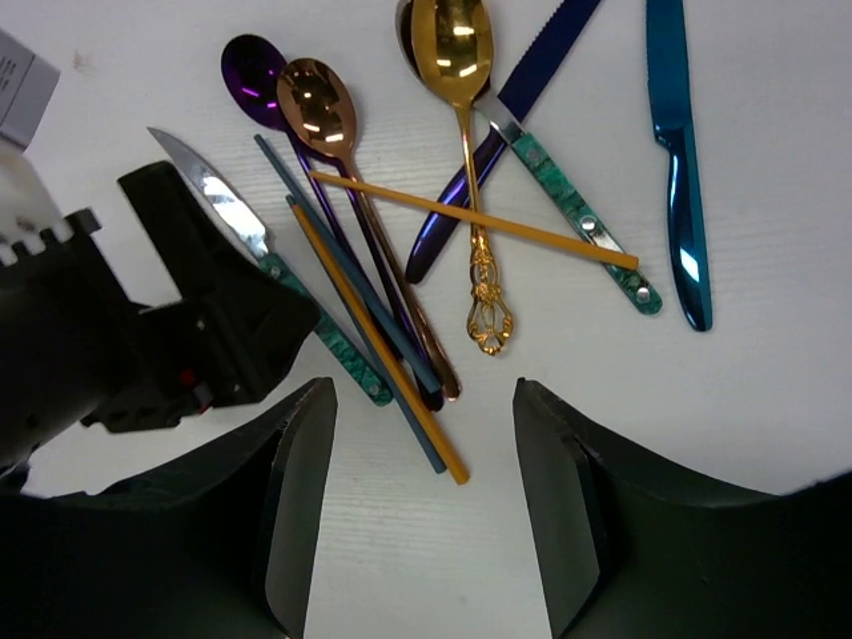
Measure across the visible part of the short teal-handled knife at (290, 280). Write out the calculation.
Real span ≈ 22.0 cm
Edge pixels: (168, 133), (390, 401)
Span in the image = sqrt((390 - 168)^2 + (401 - 133)^2) = 348 px
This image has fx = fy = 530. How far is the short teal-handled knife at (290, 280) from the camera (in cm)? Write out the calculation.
Depth = focal length * real span / span in the image = 530 * 22.0 / 348 = 33.5 cm
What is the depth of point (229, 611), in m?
0.073
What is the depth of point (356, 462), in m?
0.311
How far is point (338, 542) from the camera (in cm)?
31.5
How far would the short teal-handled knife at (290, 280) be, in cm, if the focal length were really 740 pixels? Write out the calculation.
Depth = focal length * real span / span in the image = 740 * 22.0 / 348 = 46.8 cm
